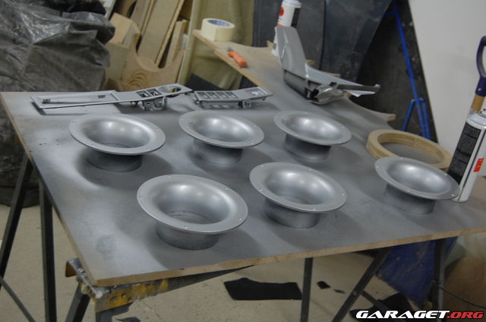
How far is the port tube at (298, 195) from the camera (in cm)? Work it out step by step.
Opposite edges: (249, 175), (343, 206)
Actual size ≈ 18.9 cm
Size in pixels = √((343 − 249)² + (206 − 175)²) = 99 px
Focal length ≈ 650 px
Depth = focal length × actual size / size in pixels = 650 × 18.9 / 99 = 124.1 cm
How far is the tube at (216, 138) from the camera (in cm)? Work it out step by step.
Opposite edges: (178, 120), (263, 140)
Actual size ≈ 19.1 cm
Size in pixels = √((263 − 178)² + (140 − 120)²) = 87 px
Depth = focal length × actual size / size in pixels = 650 × 19.1 / 87 = 142.7 cm
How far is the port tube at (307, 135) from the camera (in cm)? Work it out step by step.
Opposite edges: (273, 117), (351, 138)
Actual size ≈ 18.9 cm
Size in pixels = √((351 − 273)² + (138 − 117)²) = 81 px
Depth = focal length × actual size / size in pixels = 650 × 18.9 / 81 = 151.7 cm
